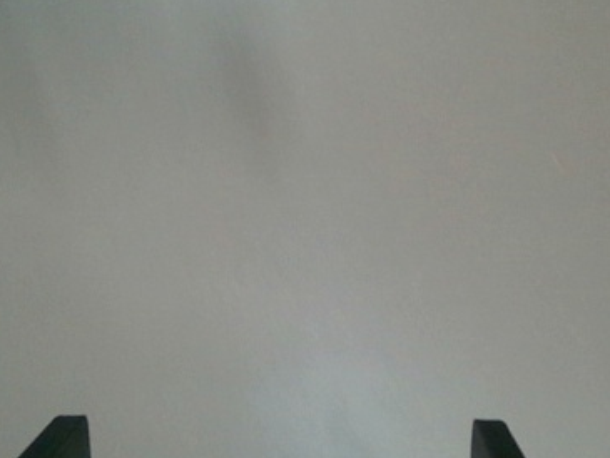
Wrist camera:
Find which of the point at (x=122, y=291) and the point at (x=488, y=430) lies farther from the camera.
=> point at (x=122, y=291)
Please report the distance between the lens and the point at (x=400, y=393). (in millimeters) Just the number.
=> 324
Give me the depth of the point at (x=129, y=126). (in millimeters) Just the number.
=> 290
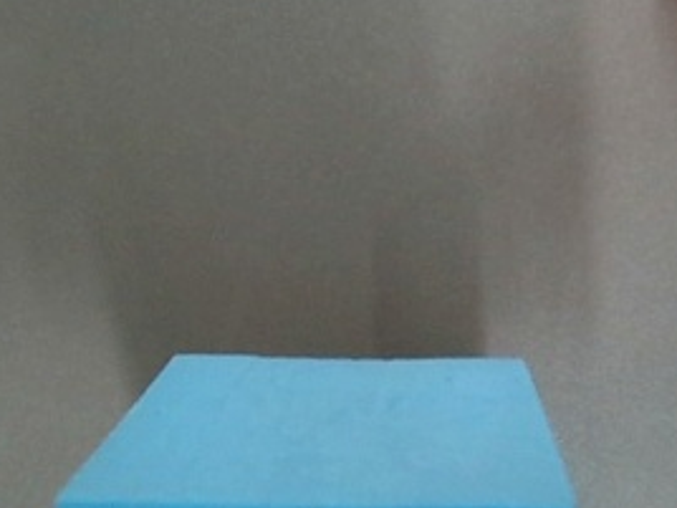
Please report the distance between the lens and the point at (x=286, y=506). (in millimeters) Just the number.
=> 109
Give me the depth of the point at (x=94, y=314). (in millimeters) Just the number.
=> 200
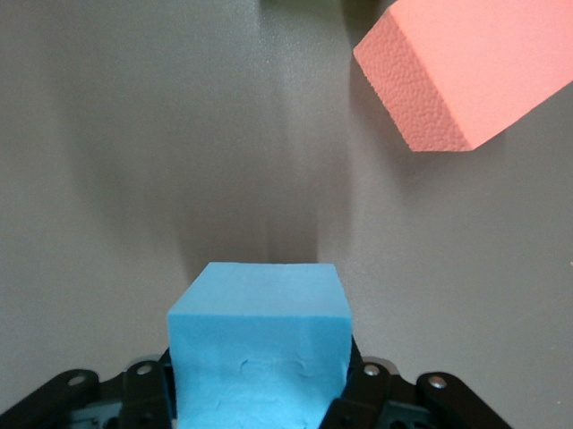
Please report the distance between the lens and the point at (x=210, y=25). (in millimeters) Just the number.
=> 170
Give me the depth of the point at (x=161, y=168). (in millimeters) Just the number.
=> 181
